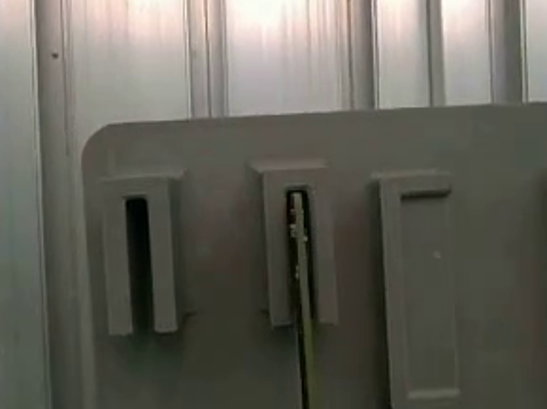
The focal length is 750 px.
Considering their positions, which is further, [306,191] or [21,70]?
[21,70]

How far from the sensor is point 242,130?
0.619 feet

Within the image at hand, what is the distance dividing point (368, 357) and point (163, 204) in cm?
6.6

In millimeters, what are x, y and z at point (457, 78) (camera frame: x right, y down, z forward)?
(49, -33, 198)

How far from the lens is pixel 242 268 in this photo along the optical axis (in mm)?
188

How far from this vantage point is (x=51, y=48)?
196 millimetres

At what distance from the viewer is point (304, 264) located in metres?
0.17

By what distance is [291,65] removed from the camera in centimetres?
19.7

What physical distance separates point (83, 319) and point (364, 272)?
7.4 cm

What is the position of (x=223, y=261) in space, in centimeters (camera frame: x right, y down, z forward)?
(-1.3, 1.4, 18.8)

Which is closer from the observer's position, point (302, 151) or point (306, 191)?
point (306, 191)

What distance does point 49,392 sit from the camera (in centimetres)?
19.5

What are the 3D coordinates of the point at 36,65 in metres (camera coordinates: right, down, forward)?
(-0.062, -0.037, 0.196)

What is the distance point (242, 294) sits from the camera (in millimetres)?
189

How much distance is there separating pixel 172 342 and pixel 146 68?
7.1cm

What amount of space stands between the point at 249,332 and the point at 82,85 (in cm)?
7.8

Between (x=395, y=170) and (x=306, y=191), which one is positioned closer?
(x=306, y=191)

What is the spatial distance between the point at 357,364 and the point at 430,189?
0.05 m

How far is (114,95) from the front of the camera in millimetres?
195

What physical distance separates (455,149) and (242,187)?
0.06 metres

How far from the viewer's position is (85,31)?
0.20m
